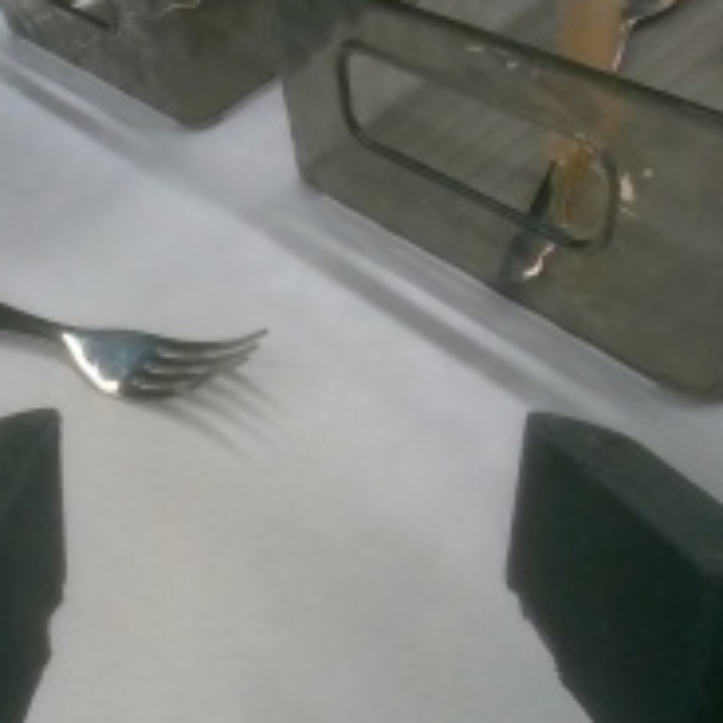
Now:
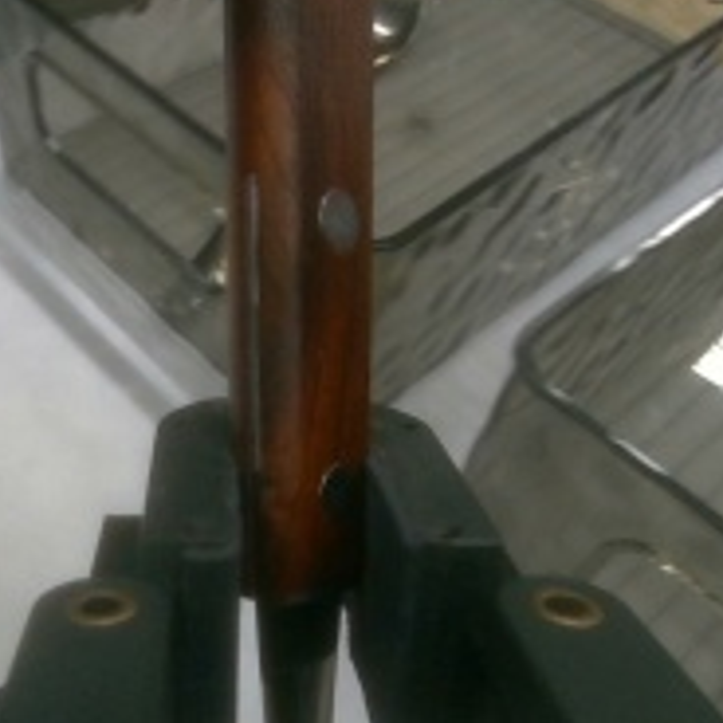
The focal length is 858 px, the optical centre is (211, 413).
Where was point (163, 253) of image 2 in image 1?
[502, 213]
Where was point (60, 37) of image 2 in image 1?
[380, 14]
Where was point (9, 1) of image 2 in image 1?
out of view
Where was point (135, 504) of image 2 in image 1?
[516, 480]
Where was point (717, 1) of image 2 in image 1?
out of view
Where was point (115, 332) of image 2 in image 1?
[450, 313]
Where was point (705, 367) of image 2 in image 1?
out of view
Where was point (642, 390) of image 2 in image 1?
out of view
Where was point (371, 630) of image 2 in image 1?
on the gripper
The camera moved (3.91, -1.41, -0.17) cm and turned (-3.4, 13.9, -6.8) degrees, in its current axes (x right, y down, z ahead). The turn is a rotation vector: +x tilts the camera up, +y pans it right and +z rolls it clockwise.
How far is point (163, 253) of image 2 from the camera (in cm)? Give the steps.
Same point in image 1: (502, 213)
Lens distortion: small
With the camera's turn undone = (502, 213) rotated by (3.4, -13.9, 6.8) degrees = (310, 193)
Shift in x = 310 - 163 = 147 px
Pixels from centre = 310 - 211 = 99 px
Depth = (focal length * move right - pixels from centre * move ahead) / shift = (858 * 3.91 - 99 * (-0.17)) / 147 = (3354.78 - (-16.83)) / 147 = 3371.61 / 147 = 22.9 cm
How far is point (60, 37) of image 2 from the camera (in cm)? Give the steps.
Same point in image 1: (380, 14)
Lens distortion: small
With the camera's turn undone = (380, 14) rotated by (3.4, -13.9, 6.8) degrees = (221, -28)
Shift in x = 221 - 60 = 161 px
Pixels from centre = 221 - 211 = 10 px
Depth = (focal length * move right - pixels from centre * move ahead) / shift = (858 * 3.91 - 10 * (-0.17)) / 161 = (3354.78 - (-1.7)) / 161 = 3356.48 / 161 = 20.8 cm
